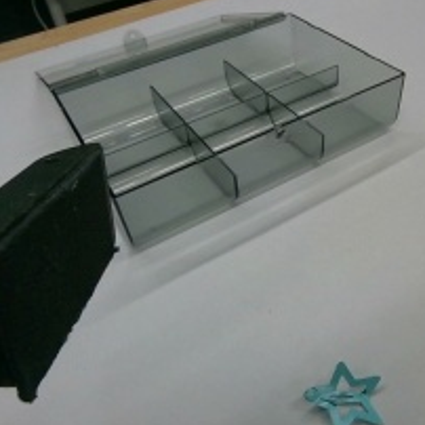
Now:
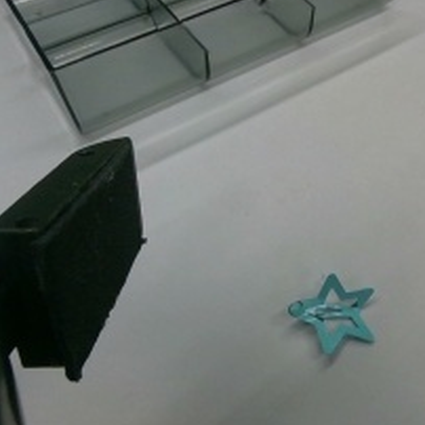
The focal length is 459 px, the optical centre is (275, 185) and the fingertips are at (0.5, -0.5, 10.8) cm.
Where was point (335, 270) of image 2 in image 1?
[345, 359]
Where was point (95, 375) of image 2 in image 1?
out of view
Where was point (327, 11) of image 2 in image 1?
[337, 136]
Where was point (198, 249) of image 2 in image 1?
[227, 342]
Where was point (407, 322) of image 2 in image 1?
[413, 408]
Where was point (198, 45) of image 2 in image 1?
[229, 171]
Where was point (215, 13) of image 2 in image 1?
[245, 145]
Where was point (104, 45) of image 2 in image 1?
[153, 174]
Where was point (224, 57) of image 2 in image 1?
[252, 178]
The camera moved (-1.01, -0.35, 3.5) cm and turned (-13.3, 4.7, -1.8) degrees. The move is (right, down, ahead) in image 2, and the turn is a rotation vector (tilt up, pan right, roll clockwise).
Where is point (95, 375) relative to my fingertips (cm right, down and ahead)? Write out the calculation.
Match in image 1: out of view, so can't triangulate
Depth: about 14.7 cm
Right of the camera = (x - centre x) * depth / focal length = (95 - 275) * 14.7 / 459 = -5.8 cm
Down from the camera = (y - centre y) * depth / focal length = (375 - 185) * 14.7 / 459 = 6.1 cm
Offset = (right, down, depth) - fingertips = (-5.8, 6.1, 14.7) - (0.5, -0.5, 10.8) = (-6.3, 6.6, 3.9) cm
Between the fingers? no
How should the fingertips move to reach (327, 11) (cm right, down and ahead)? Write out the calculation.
Match in image 1: (337, 136)
Lens distortion: small
Corrected for the turn = (337, 136) rotated by (13.3, -4.7, 1.8) degrees = (304, 26)
Disparity in x = 304 - 327 = -23 px
Pixels from centre = 304 - 275 = 29 px
Depth = (focal length * move right - pixels from centre * move ahead) / disparity = (459 * (-1.01) - 29 * 3.5) / (-23) = (-463.59 - 101.5) / (-23) = -565.09 / (-23) = 24.6 cm
Right of the camera = (x - centre x) * depth / focal length = (327 - 275) * 24.6 / 459 = 2.8 cm
Down from the camera = (y - centre y) * depth / focal length = (11 - 185) * 24.6 / 459 = -9.3 cm
Offset = (right, down, depth) - fingertips = (2.8, -9.3, 24.6) - (0.5, -0.5, 10.8) = (2.3, -8.8, 13.8) cm
Between the fingers? no
